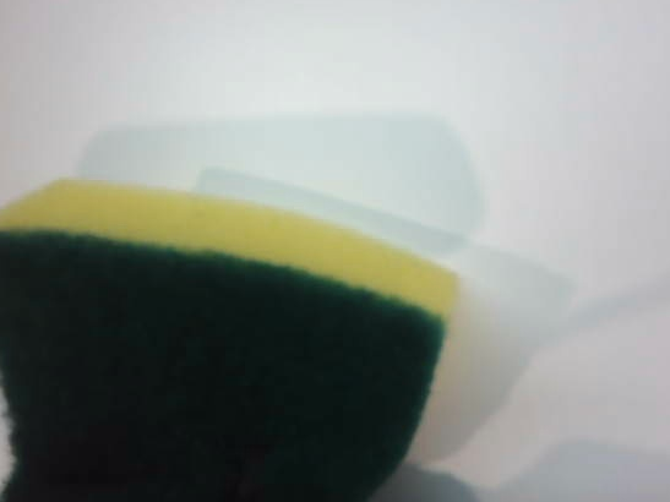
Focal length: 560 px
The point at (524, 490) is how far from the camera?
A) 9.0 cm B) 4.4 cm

A)

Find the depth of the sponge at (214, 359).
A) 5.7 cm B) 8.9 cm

B)

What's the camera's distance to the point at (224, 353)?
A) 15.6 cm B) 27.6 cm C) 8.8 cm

C)

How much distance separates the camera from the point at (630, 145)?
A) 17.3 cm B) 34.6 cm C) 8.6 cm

C)

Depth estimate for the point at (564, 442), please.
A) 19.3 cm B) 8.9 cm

B)

